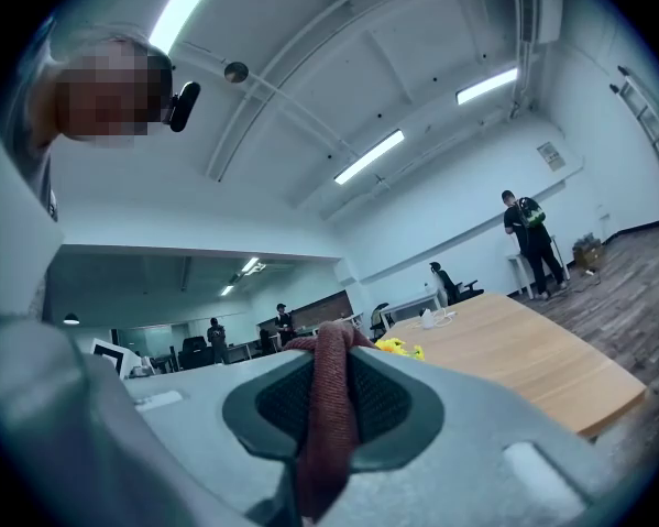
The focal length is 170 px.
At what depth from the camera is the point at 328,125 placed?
2.08 meters

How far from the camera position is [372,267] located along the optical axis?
3693mm

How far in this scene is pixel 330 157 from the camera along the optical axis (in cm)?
266.8

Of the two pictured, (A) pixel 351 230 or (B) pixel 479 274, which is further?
(A) pixel 351 230

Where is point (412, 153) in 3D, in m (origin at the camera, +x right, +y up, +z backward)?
(1.559, 2.124, -2.624)

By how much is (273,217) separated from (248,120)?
62.16 inches

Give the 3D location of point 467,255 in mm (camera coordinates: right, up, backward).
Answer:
(2573, 148, -2546)

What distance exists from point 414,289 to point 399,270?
520 millimetres

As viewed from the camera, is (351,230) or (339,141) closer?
(339,141)

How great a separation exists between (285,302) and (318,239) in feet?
10.15

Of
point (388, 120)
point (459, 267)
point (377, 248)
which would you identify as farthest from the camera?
point (377, 248)

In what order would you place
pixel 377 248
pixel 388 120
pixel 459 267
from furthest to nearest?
pixel 377 248, pixel 459 267, pixel 388 120

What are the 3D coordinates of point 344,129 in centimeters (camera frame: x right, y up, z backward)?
(21.8, 211.4, -218.6)

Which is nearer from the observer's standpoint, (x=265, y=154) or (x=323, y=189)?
(x=265, y=154)

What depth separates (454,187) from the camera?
8.287ft

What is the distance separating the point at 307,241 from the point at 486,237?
11.294 ft

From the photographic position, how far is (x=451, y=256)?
107.50 inches

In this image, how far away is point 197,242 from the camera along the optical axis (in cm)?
174.0

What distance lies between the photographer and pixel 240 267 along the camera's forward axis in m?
4.59

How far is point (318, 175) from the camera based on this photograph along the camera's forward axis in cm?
295.4

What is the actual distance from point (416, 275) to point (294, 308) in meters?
3.93

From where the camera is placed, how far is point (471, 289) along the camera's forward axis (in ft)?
6.76

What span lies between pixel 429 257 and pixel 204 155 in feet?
14.05
